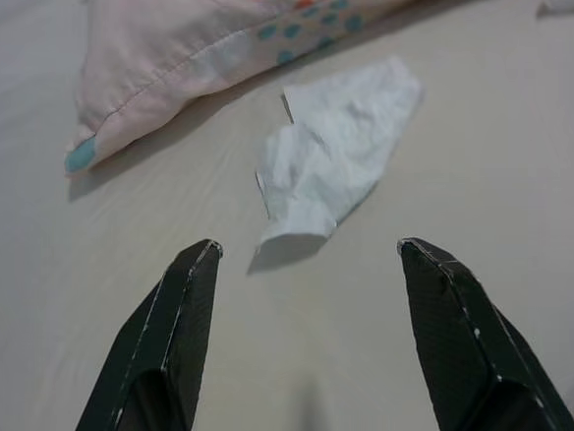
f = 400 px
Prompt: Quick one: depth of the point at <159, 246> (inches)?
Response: 10.7 in.

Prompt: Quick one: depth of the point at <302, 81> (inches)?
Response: 12.5 in.

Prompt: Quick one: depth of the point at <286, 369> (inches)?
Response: 8.0 in.

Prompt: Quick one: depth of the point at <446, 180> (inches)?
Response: 9.5 in.

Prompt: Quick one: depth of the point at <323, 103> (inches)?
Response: 11.5 in.

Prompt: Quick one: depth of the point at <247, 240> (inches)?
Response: 10.0 in.

